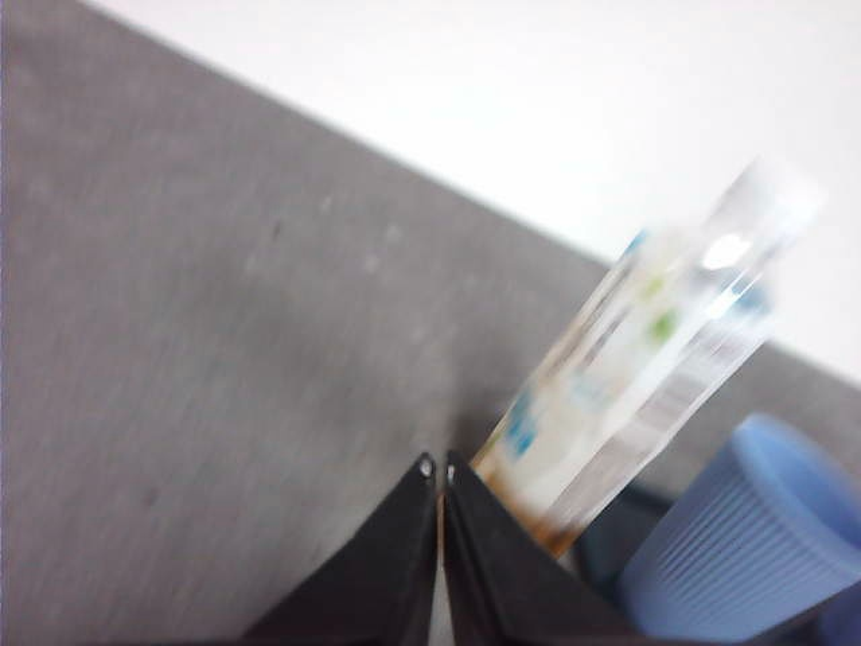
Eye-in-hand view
Check whether the cup seen at x=747, y=540 sits less than 15 centimeters away from the jaw tips.
no
